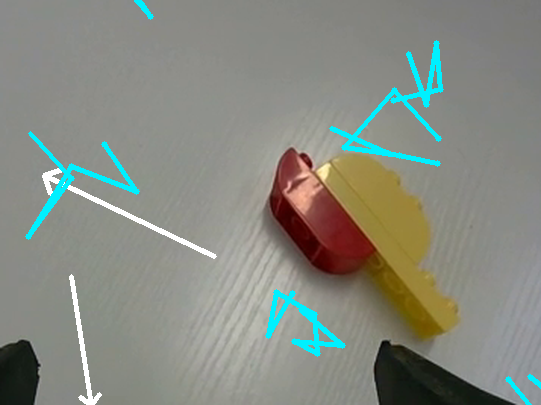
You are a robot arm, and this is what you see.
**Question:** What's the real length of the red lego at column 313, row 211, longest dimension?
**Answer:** about 6.2 centimeters

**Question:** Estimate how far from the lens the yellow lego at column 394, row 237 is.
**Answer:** about 27.1 centimeters

